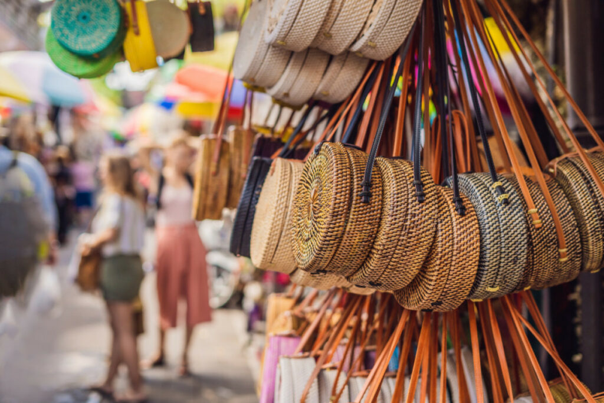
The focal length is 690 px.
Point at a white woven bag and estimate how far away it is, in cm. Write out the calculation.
Pixel: (341, 78)
Edge pixels: (321, 100), (358, 56)
Size in pixels = sqrt((358 - 321)**2 + (100 - 56)**2) = 57 px
Actual size ~ 12.3 cm
Depth = focal length * actual size / size in pixels = 690 * 12.3 / 57 = 148.9 cm
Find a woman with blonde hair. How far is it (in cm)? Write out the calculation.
Pixel: (177, 247)
Edge pixels: (173, 136), (184, 374)
Size in pixels = sqrt((184 - 173)**2 + (374 - 136)**2) = 238 px
Actual size ~ 138.2 cm
Depth = focal length * actual size / size in pixels = 690 * 138.2 / 238 = 400.7 cm
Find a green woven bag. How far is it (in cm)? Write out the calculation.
Pixel: (78, 61)
Edge pixels: (46, 50), (110, 69)
Size in pixels = sqrt((110 - 46)**2 + (69 - 50)**2) = 67 px
Actual size ~ 16.3 cm
Depth = focal length * actual size / size in pixels = 690 * 16.3 / 67 = 167.9 cm
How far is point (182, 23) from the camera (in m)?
1.750
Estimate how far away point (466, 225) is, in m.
1.200
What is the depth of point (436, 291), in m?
1.208
